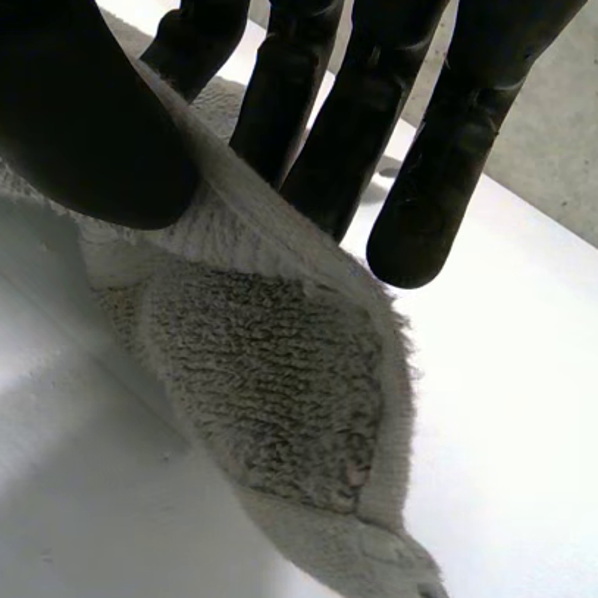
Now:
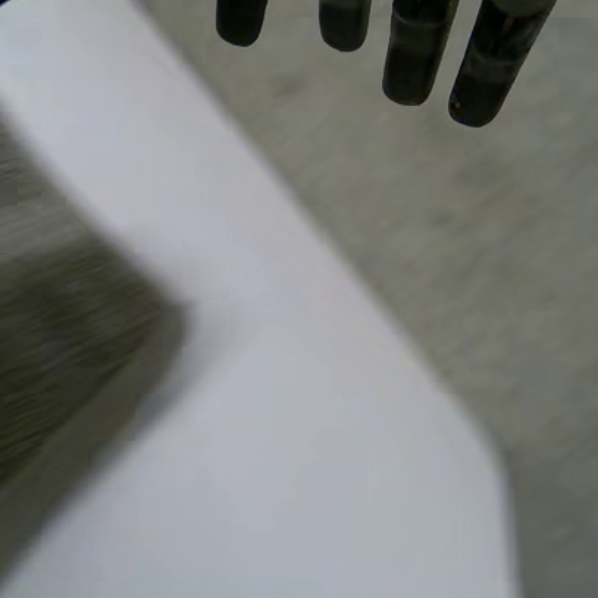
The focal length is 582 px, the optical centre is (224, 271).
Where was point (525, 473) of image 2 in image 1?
out of view
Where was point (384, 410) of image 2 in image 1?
out of view
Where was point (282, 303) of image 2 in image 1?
[504, 257]
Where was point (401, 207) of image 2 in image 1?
[592, 142]
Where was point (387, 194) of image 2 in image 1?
[571, 134]
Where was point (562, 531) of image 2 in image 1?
out of view
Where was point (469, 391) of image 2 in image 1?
out of view
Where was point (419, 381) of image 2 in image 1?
out of view
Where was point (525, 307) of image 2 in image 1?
out of view
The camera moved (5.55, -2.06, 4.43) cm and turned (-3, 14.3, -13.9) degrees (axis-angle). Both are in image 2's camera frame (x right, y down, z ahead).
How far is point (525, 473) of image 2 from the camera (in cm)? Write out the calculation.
In image 1: out of view, so can't triangulate
Estimated depth ~ 60.7 cm
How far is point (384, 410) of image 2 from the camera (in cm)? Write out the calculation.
In image 1: out of view, so can't triangulate
Estimated depth ~ 45.3 cm
